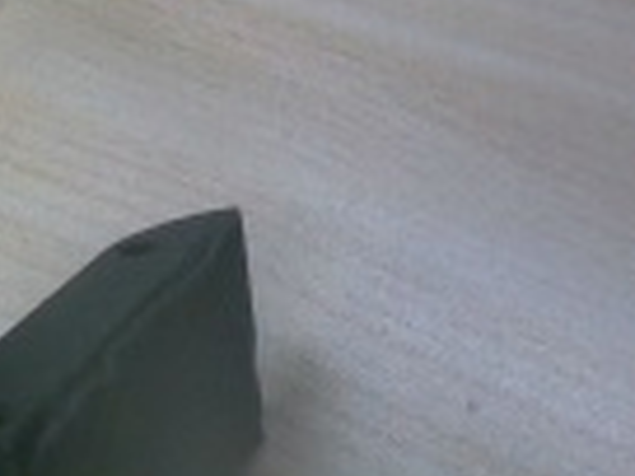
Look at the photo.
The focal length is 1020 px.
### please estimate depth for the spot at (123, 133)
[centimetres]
12.8 centimetres.

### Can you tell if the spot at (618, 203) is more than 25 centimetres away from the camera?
No.

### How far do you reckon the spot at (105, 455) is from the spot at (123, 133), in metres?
0.062 metres.

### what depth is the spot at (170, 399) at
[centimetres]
8.1 centimetres.

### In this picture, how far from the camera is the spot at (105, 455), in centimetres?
7.2 centimetres.

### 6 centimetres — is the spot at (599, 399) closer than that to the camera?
No.

